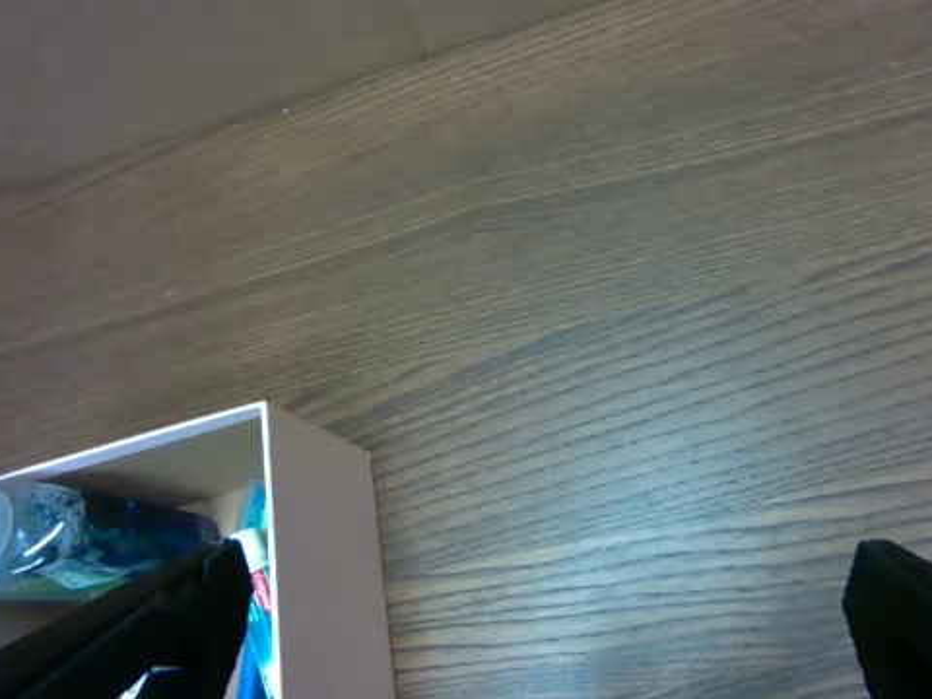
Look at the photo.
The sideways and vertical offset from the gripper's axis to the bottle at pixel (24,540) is 22 centimetres left and 12 centimetres down.
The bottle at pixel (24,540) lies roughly 29 centimetres from the fingertips.
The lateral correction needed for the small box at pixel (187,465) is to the left.
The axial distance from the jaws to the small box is 19 centimetres.
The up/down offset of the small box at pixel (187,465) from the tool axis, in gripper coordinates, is 12 centimetres down.
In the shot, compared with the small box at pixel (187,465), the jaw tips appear lower.
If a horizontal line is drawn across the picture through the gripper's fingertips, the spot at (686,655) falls below it.
